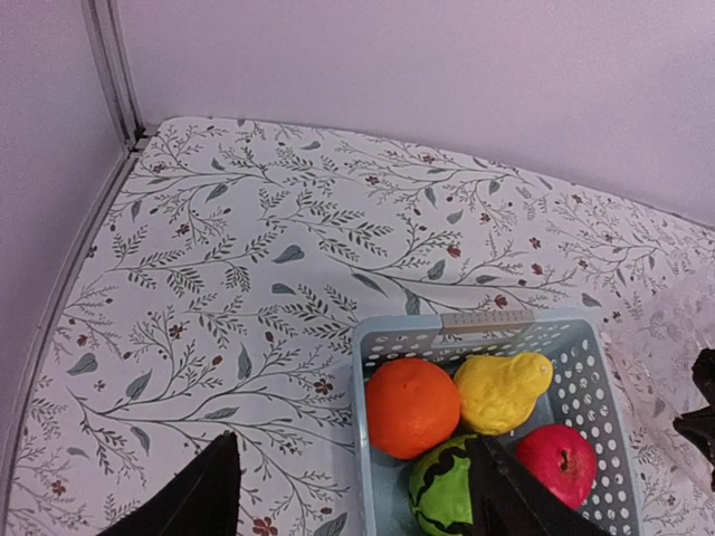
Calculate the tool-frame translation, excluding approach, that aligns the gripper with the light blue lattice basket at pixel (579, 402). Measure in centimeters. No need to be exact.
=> To center the light blue lattice basket at pixel (579, 402) on the tool axis, the gripper moves 20 cm to the right and 14 cm down.
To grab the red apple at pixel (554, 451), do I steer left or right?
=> To line up with the red apple at pixel (554, 451), the gripper must shift right.
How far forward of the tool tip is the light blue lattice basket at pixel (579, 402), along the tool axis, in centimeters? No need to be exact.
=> The gripper's remaining advance to be level with the light blue lattice basket at pixel (579, 402) is 14 cm.
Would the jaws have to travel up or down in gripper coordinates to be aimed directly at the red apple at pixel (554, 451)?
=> To aim directly at the red apple at pixel (554, 451), the end effector must shift, in its own frame, down.
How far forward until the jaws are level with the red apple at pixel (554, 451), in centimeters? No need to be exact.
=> Projected onto the approach axis, the distance from the fingertips to the red apple at pixel (554, 451) comes to 9 cm.
